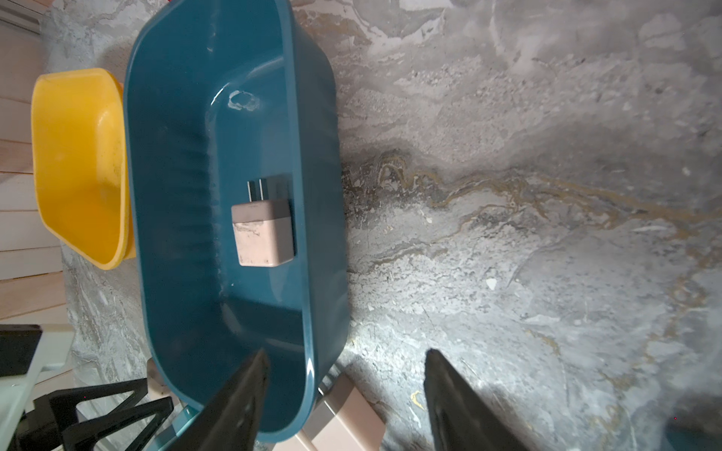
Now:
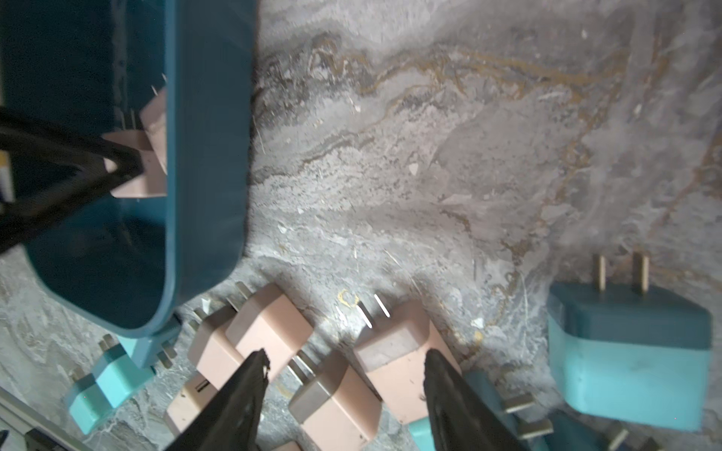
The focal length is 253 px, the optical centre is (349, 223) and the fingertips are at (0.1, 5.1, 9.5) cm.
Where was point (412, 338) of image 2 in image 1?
out of view
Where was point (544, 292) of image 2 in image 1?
[657, 434]
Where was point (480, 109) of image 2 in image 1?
[565, 234]
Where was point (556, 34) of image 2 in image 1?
[651, 168]
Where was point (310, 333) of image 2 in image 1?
[383, 431]
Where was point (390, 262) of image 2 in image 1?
[468, 372]
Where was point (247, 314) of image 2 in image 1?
[324, 411]
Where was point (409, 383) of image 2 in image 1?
out of view
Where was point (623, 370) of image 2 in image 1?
out of view
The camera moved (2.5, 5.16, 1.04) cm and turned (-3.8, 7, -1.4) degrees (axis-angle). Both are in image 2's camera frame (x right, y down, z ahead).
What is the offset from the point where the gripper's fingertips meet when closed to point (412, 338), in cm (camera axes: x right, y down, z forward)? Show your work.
In image 1: out of view, so can't triangulate
Depth by eye ≈ 12.9 cm
Right of the camera ≈ 3.2 cm
Down from the camera ≈ 5.5 cm
Offset = (right, down, depth) - fingertips = (3.2, 5.5, 12.9) - (0.1, 5.1, 9.5) = (3.1, 0.4, 3.4) cm
Between the fingers? no
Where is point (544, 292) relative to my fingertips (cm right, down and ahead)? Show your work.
In image 1: (657, 434)
Lens distortion: small, but non-square pixels can throw off triangulation
Depth by eye ≈ 12.5 cm
Right of the camera ≈ 9.7 cm
Down from the camera ≈ 3.2 cm
Offset = (right, down, depth) - fingertips = (9.7, 3.2, 12.5) - (0.1, 5.1, 9.5) = (9.6, -1.9, 3.0) cm
Between the fingers? no
